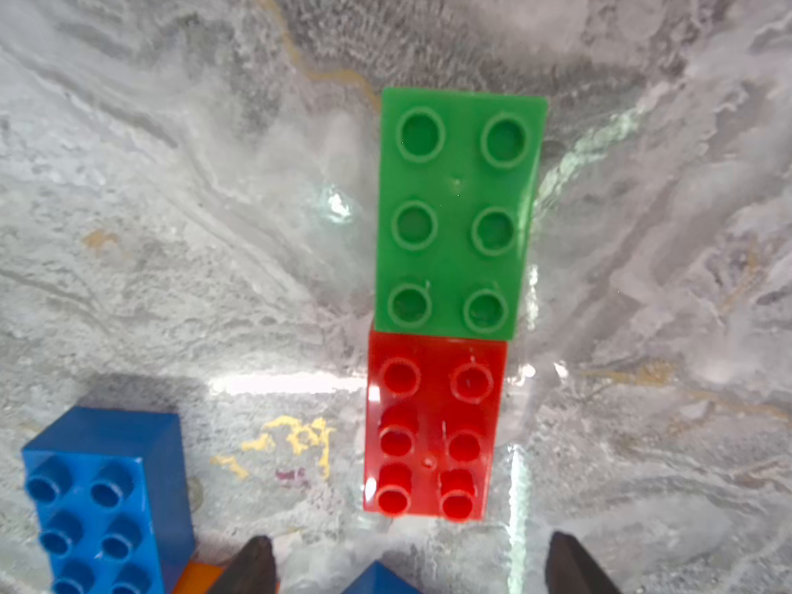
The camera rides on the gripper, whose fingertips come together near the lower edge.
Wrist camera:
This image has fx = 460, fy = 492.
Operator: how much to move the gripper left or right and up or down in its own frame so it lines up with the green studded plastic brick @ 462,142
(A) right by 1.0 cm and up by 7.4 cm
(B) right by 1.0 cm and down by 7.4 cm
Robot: (A)
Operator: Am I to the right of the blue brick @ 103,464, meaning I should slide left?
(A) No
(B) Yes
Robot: (B)
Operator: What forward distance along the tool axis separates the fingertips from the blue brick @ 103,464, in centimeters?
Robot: 2.5 cm
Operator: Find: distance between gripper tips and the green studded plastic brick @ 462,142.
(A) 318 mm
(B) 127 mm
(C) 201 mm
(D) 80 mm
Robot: (D)
